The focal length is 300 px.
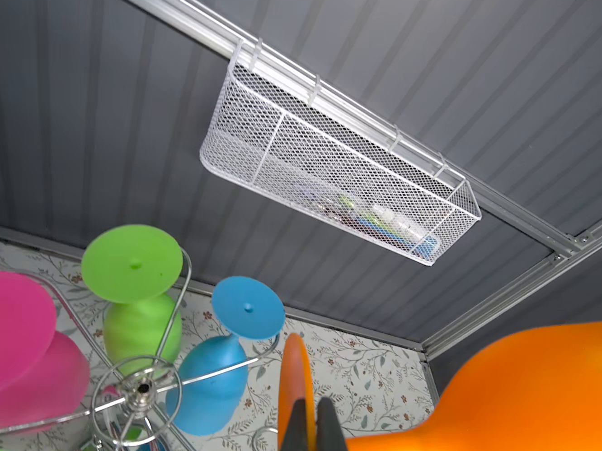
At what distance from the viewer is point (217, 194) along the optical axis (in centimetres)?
55.6

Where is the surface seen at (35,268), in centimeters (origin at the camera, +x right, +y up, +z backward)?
(-46.0, -7.2, -54.2)

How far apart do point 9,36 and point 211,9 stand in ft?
0.832

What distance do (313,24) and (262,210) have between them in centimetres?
29.4

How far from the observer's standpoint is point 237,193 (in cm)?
55.7

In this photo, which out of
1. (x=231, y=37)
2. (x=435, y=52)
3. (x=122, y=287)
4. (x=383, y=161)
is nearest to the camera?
(x=122, y=287)

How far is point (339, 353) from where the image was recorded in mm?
728

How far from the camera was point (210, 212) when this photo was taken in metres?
0.581

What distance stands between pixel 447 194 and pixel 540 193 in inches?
8.21

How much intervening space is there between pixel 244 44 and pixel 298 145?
0.130 meters

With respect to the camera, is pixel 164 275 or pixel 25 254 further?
pixel 25 254

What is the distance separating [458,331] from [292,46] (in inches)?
31.66

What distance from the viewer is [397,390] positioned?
732mm

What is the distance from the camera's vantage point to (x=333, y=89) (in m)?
0.435

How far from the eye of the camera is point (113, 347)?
12.36 inches

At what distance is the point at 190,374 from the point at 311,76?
37.6cm

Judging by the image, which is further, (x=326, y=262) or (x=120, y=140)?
(x=326, y=262)

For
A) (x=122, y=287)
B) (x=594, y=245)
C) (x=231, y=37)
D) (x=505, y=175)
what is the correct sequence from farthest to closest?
(x=594, y=245) → (x=505, y=175) → (x=231, y=37) → (x=122, y=287)

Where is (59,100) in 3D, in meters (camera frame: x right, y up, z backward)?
(-0.338, 0.162, -0.450)

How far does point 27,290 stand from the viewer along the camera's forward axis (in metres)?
0.207

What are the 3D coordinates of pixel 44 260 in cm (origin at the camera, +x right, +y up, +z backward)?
(-45.8, -6.0, -56.0)

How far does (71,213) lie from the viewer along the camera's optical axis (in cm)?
57.4

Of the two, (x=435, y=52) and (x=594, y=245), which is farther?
(x=594, y=245)
